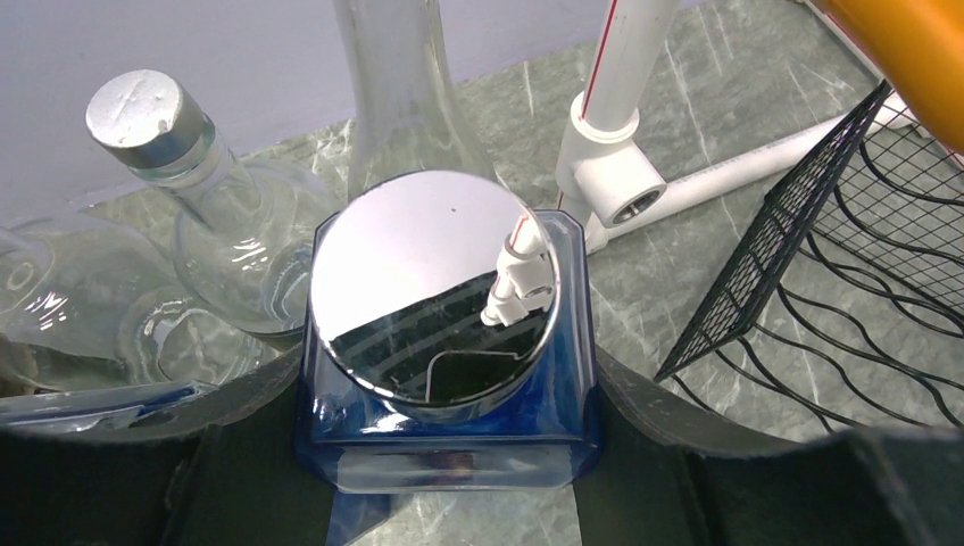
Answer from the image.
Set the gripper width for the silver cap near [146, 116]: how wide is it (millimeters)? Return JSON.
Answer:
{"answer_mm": 34}
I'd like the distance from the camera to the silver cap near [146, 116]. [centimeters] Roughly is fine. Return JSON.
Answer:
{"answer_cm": 16}
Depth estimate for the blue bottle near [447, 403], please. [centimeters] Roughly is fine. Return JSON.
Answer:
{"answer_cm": 9}
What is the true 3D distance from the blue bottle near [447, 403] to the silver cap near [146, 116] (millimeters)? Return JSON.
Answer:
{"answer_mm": 149}
